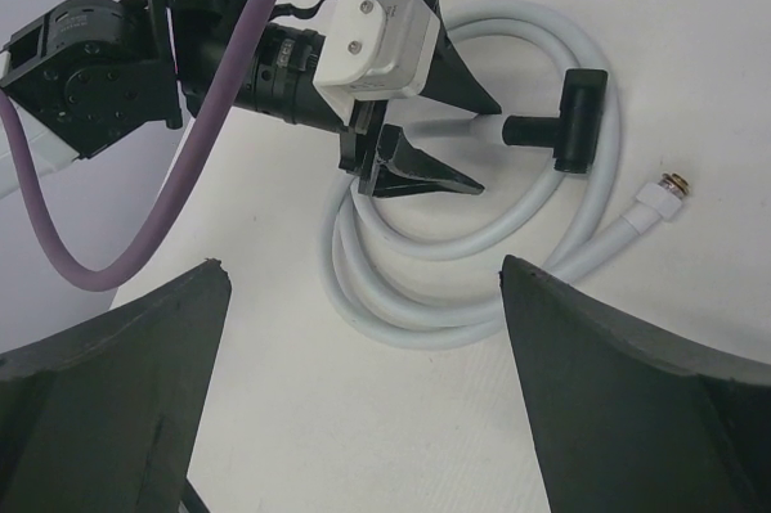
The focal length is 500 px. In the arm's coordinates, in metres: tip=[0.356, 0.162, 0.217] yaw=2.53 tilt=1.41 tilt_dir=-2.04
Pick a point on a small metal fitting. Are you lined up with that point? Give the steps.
Small metal fitting: at (662, 194)
Going straight down, the gripper lands at: (603, 364)
Error right in the picture ~ 0.054 m
Error up in the picture ~ 0.089 m
Picture right, in the arm's axes = (cos(yaw), sin(yaw)) = (cos(2.53), sin(2.53)) = (-0.819, 0.574)
Picture up, in the arm's axes = (-sin(yaw), cos(yaw)) = (-0.574, -0.819)
Move = error right * picture right + error up * picture up = 0.054 * (-0.819, 0.574) + 0.089 * (-0.574, -0.819) = (-0.095, -0.042) m
Target = tip + move = (0.356, 0.162) + (-0.095, -0.042) = (0.261, 0.120) m
Length of the move = sqrt((-0.095)**2 + (-0.042)**2) = 0.104 m
Lined up (within 0.02 m)? 0.104 >= 0.02, so no
